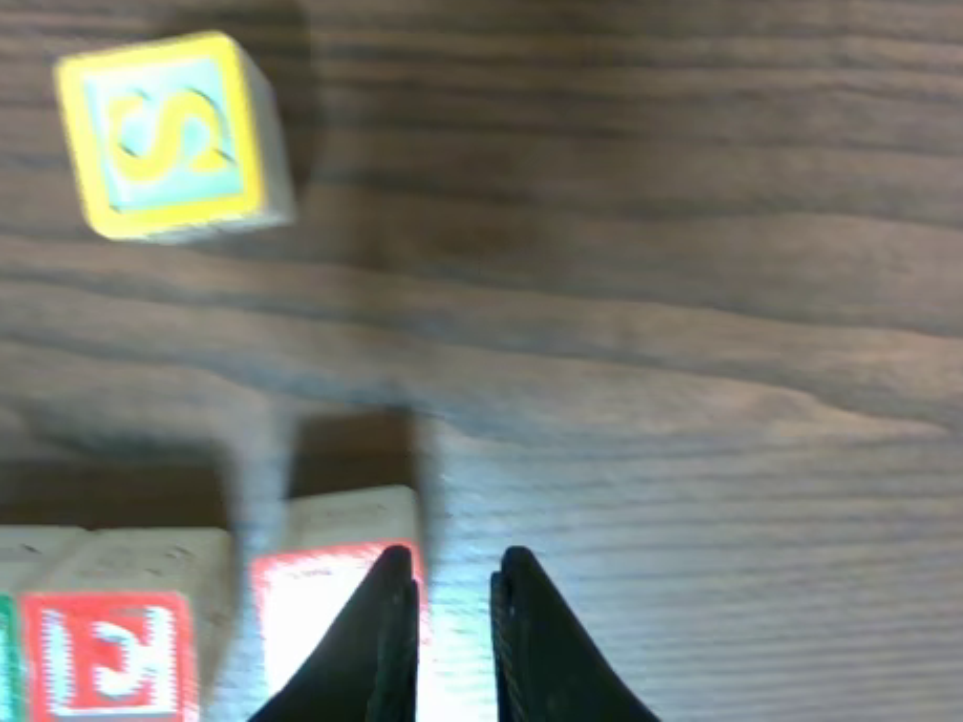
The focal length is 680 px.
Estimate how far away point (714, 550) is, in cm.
16.1
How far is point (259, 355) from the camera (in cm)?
14.9
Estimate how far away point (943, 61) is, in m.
0.15
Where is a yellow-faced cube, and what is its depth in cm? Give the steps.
Location: (173, 124)
Edge pixels: (157, 43), (192, 235)
Size in pixels = sqrt((192 - 157)^2 + (235 - 43)^2) = 195 px
True size: about 3.2 cm
Depth = focal length * true size / size in pixels = 680 * 3.2 / 195 = 11.2 cm
